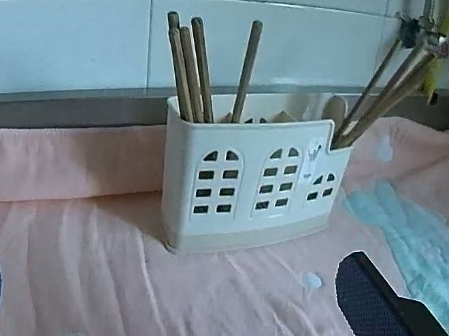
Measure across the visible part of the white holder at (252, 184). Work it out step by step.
Physical size ~ 15.4 cm
Opposite edges: (253, 95), (258, 245)
Size in the image = sqrt((258 - 253)**2 + (245 - 95)**2) = 150 px
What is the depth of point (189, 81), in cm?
30.9
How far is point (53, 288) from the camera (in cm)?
34.7
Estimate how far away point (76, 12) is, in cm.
42.7
